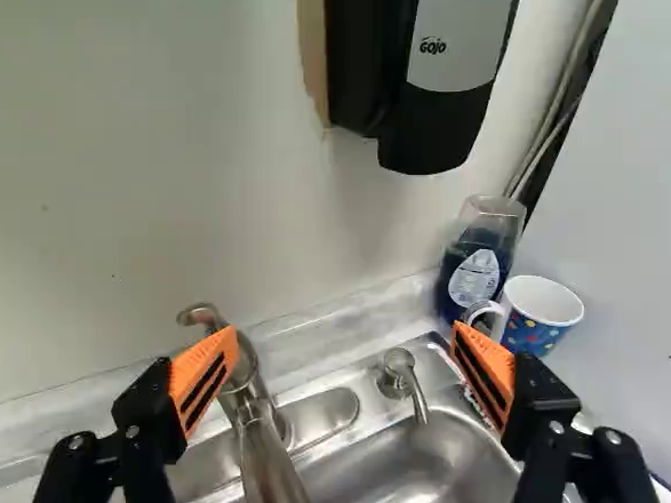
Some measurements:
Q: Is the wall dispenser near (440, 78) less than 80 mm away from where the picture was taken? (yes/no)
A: no
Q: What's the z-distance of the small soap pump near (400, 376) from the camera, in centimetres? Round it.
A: ~35 cm
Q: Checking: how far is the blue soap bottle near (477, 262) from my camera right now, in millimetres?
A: ~369 mm
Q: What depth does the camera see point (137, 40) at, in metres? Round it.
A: ~0.20 m
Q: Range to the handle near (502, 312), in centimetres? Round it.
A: ~35 cm
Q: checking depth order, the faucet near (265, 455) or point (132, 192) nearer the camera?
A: the faucet near (265, 455)
